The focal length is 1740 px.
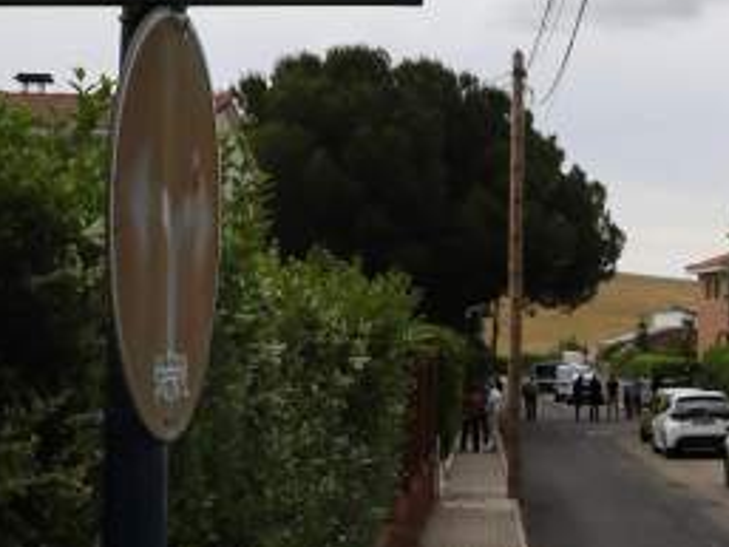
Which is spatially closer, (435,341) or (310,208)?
(435,341)

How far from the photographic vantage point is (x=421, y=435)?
72.3 feet

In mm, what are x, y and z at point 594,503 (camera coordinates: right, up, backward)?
(3458, -3461, -26228)

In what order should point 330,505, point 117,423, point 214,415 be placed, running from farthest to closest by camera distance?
point 330,505, point 214,415, point 117,423

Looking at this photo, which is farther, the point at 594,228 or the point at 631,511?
the point at 594,228

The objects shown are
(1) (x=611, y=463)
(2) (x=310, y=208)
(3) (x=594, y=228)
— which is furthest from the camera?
(3) (x=594, y=228)

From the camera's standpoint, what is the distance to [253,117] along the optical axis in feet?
169

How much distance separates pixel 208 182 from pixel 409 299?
12919mm

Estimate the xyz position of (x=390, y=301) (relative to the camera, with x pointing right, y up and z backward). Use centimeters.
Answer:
(20, -22, -1361)

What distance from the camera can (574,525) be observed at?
22.4 metres

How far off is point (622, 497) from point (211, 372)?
2337 centimetres

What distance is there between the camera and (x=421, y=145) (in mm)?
51151

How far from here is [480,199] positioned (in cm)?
5237

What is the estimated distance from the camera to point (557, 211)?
5799 cm

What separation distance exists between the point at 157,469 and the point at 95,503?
1.86ft

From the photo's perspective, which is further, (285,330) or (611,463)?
(611,463)

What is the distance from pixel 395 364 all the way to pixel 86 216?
33.6ft

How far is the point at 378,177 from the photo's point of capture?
166 ft

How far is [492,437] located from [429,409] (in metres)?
23.7

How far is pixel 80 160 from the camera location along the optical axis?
399 cm

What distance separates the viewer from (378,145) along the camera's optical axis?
5027 cm

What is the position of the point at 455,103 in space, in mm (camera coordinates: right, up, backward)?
(2766, 5202, -53137)

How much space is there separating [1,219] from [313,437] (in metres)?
4.61
